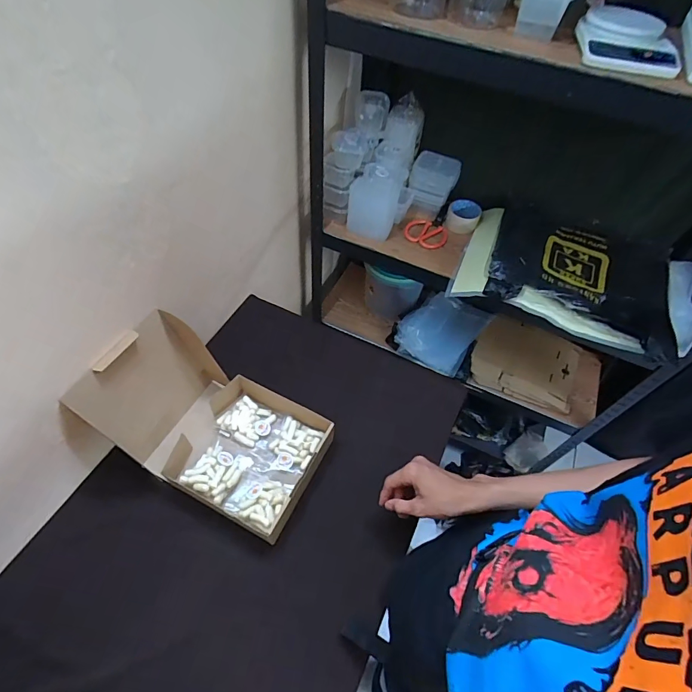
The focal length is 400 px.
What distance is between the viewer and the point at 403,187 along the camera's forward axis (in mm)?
1038

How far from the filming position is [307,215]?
1069mm

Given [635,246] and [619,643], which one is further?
[635,246]

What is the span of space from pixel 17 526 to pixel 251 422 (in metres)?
0.367

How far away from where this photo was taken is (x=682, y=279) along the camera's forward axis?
3.126 ft

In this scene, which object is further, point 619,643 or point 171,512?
point 171,512

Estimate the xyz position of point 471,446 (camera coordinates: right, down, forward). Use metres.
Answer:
(0.458, 0.369, 1.474)

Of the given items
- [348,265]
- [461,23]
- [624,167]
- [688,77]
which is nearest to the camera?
[688,77]

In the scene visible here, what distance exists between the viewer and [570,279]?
91.0cm

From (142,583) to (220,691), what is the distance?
0.631ft

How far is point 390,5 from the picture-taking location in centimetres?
66.6

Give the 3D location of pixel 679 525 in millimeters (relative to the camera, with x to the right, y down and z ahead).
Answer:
(206, 111, 248)

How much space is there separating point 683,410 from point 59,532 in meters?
1.599

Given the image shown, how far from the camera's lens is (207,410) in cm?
79.1

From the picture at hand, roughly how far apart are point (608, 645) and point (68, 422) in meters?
0.704

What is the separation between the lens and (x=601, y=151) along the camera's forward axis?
86.7 centimetres

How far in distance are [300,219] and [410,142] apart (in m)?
0.331

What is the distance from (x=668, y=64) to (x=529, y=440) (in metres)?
1.179

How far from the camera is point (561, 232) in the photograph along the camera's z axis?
0.983 metres

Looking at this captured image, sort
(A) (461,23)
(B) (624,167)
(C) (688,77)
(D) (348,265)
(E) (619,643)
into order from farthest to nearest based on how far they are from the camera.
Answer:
1. (D) (348,265)
2. (B) (624,167)
3. (A) (461,23)
4. (C) (688,77)
5. (E) (619,643)

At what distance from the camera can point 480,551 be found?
0.467 m

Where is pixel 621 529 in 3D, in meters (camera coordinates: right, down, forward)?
(0.213, 0.142, 0.311)
